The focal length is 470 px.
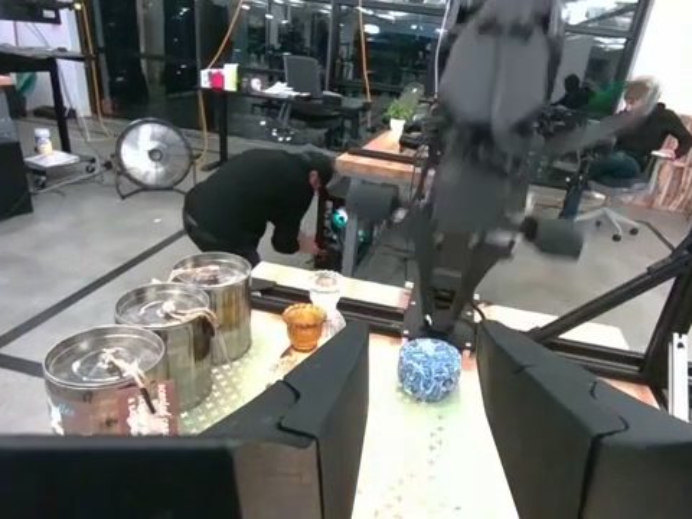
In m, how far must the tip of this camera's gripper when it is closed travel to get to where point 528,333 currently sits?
0.764

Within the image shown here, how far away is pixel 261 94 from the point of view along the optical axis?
4596mm

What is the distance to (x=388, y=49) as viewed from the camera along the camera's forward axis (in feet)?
15.455

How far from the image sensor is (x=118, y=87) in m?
4.890

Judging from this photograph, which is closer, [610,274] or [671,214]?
[610,274]

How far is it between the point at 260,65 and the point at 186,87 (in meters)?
0.809

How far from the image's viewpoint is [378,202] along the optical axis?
40.0 centimetres

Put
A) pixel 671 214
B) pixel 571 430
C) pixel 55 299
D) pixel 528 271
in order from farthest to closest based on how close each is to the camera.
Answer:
pixel 671 214, pixel 528 271, pixel 55 299, pixel 571 430

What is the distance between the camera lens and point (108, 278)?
108.42 inches

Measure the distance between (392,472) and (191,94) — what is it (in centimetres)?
533.0

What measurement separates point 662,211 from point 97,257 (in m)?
4.857

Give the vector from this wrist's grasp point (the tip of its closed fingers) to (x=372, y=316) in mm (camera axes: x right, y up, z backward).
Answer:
(31, -85, -753)

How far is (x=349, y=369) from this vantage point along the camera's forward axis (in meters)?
0.079

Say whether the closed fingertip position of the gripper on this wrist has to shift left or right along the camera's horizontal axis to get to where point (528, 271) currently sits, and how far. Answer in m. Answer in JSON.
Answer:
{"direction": "right", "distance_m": 1.251}

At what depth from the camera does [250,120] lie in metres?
5.059

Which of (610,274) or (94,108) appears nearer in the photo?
(610,274)

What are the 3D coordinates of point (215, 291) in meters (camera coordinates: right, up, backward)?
(-0.123, -0.031, -0.457)

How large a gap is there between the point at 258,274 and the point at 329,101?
3.894 meters

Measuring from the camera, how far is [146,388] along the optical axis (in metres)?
0.320

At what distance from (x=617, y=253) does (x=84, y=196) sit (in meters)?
4.403

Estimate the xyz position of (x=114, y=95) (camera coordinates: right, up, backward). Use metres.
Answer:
(-2.323, 1.652, -4.901)

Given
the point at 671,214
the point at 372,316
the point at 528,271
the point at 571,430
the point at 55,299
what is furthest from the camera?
the point at 671,214

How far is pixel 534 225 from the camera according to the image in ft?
1.232

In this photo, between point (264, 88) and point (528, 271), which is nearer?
point (528, 271)

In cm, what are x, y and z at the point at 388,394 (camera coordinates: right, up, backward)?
(4.2, -13.3, -45.6)

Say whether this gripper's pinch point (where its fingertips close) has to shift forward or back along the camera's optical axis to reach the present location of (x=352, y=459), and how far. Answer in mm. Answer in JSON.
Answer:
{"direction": "back", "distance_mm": 24}

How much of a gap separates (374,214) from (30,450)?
1.222ft
